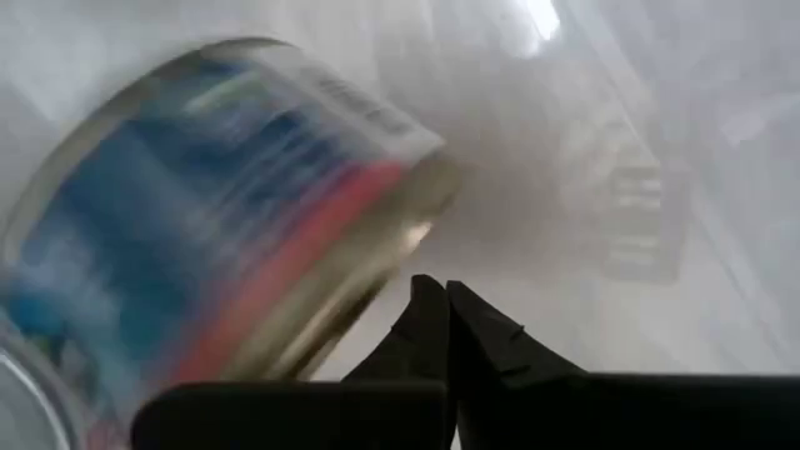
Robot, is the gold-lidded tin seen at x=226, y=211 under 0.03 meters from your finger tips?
Nope
